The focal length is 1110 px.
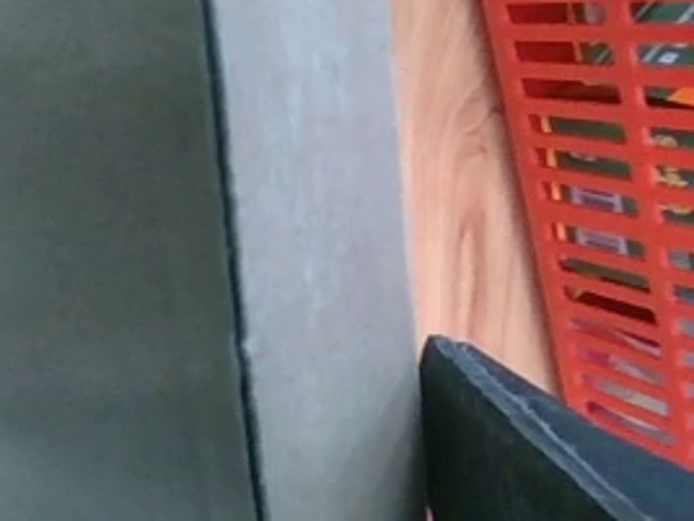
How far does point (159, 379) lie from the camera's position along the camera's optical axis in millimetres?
105

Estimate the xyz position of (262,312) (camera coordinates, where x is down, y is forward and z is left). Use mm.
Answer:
(5, 100, 8)

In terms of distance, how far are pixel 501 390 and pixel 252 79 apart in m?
0.05

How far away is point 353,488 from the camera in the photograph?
0.12 metres

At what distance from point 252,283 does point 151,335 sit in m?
0.01

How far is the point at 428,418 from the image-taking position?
0.14 metres

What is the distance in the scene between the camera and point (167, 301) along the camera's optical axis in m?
0.10

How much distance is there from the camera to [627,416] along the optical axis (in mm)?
462

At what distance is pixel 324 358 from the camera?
113 mm

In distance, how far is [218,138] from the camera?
0.09 m

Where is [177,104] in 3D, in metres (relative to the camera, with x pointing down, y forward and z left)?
(-0.013, 0.091, 0.014)

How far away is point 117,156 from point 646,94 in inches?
12.23

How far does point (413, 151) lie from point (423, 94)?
0.02m

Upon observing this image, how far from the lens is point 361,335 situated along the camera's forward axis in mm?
120

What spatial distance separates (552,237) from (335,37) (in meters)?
0.35

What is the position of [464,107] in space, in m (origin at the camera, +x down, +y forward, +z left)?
(-0.057, 0.427, -0.042)

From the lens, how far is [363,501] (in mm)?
125

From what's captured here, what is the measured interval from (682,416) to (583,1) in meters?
0.17
